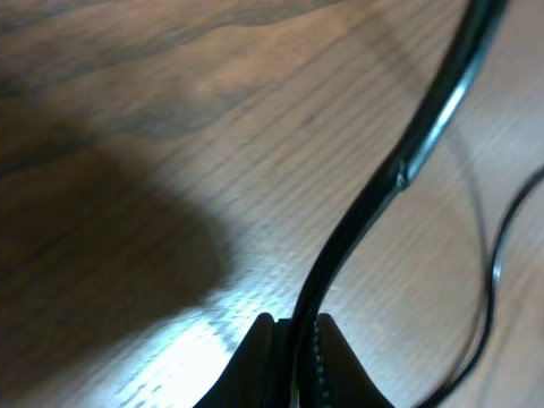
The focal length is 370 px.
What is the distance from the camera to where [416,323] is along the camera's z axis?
0.522ft

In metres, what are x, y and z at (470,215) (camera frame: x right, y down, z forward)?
(0.097, 0.006, 0.172)

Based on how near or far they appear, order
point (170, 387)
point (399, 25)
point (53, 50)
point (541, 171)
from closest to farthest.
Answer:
point (53, 50) → point (170, 387) → point (399, 25) → point (541, 171)

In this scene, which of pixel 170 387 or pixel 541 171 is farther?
pixel 541 171

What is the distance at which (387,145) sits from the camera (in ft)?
0.46

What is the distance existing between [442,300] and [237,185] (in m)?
0.12

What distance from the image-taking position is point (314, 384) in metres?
0.07

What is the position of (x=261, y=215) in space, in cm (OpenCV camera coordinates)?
(-0.3, 0.4, 11.6)

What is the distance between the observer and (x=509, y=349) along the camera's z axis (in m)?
0.20

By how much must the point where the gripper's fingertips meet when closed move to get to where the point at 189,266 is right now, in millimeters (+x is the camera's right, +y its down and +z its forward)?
(-28, -16, 11)

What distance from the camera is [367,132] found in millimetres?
134

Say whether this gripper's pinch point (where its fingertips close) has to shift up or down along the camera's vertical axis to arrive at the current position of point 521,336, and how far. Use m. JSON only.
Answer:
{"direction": "down", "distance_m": 0.046}

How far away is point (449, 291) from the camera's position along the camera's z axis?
17.0 centimetres

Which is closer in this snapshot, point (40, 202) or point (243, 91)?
point (40, 202)

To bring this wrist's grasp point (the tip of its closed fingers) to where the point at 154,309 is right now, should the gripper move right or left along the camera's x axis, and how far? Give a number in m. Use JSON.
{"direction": "left", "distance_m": 0.037}

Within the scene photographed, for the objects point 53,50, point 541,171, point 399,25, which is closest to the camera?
point 53,50

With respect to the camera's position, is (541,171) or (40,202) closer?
(40,202)

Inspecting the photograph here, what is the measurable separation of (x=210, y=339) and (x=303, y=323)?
0.04 m

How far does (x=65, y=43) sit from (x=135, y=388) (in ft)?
0.29

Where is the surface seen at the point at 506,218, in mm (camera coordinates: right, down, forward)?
(126, 8, 189)

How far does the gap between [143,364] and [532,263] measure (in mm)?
219

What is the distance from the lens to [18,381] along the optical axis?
0.291 feet

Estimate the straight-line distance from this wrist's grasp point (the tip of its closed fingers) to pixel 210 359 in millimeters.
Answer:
32

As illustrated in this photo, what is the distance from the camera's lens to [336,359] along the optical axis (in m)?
0.07

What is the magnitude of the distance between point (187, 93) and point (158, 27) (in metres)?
0.02

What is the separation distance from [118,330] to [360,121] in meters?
0.10

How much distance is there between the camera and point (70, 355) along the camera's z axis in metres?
0.09
